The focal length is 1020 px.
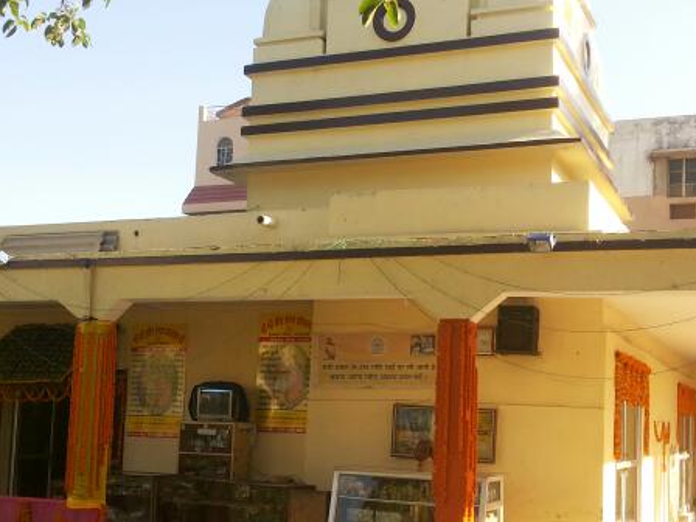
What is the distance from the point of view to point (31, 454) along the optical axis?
15935 mm

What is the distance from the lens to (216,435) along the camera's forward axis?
543 inches

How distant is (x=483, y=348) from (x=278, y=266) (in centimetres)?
297

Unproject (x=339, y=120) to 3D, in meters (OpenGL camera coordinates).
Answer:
(-0.13, 2.05, -15.04)

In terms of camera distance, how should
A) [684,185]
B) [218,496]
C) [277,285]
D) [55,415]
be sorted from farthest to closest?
[684,185] > [55,415] > [218,496] > [277,285]

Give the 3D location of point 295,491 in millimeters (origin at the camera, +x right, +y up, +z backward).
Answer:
(-659, -2924, -12855)

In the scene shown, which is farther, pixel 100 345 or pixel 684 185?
pixel 684 185

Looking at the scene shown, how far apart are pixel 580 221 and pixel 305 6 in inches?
253

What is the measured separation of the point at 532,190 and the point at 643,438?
5.37m

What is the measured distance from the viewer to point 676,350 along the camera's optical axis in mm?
17954

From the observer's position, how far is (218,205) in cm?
2835

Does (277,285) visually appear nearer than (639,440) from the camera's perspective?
Yes

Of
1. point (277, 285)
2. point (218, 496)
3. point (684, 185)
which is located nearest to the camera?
point (277, 285)

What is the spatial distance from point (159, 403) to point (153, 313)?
4.37 ft

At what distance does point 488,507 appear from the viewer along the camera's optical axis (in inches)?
463

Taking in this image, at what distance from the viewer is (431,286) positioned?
10.6 meters

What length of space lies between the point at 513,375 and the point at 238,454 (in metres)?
3.88

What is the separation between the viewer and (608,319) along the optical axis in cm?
1231

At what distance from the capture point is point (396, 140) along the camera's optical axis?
14.7 meters

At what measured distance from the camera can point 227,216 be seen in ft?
45.5

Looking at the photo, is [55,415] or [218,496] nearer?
[218,496]

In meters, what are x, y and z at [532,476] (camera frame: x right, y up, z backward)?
(2.22, -2.60, -12.29)

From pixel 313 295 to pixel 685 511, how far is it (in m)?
12.5
